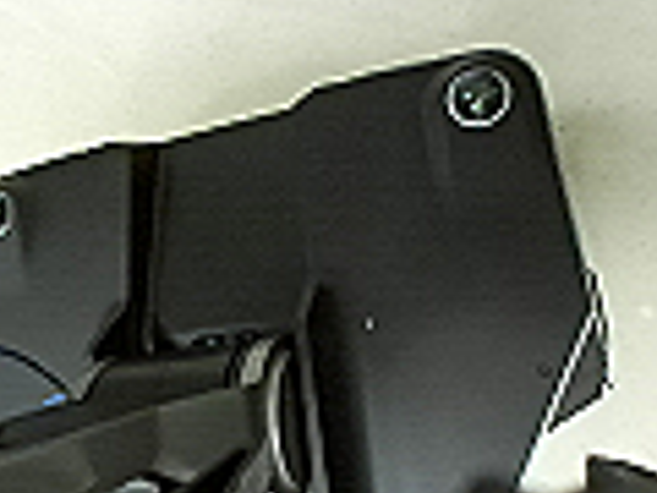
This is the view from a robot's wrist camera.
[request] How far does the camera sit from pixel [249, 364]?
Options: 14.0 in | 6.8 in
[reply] 14.0 in
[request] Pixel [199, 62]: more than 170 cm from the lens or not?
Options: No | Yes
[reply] No
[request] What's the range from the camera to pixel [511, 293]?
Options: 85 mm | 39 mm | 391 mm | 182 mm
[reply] 391 mm
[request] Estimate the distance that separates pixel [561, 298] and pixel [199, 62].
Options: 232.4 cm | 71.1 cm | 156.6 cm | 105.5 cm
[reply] 71.1 cm
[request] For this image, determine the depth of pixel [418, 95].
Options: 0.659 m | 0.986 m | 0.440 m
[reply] 0.440 m
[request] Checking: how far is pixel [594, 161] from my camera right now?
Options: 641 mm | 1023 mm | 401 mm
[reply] 641 mm
